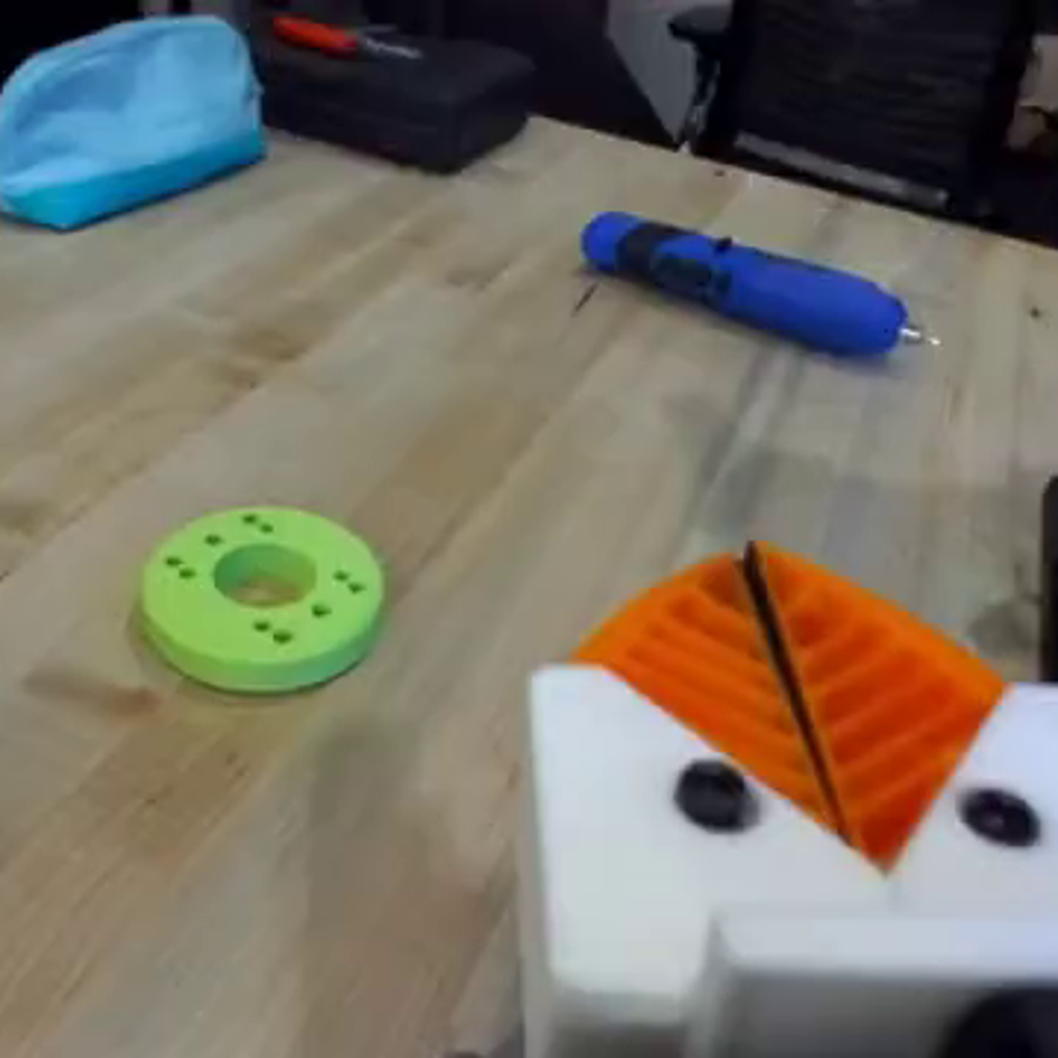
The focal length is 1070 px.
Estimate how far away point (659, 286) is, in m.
0.686
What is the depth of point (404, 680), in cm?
39.1
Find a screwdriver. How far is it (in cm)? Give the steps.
Pixel: (747, 280)
Edge pixels: (581, 241), (920, 337)
Span in pixels = √((920 − 581)² + (337 − 241)²) = 352 px
True span ≈ 22.5 cm
Distance from the camera = focal length × true span / span in pixels = 1070 × 22.5 / 352 = 68.4 cm
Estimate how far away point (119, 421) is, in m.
0.500
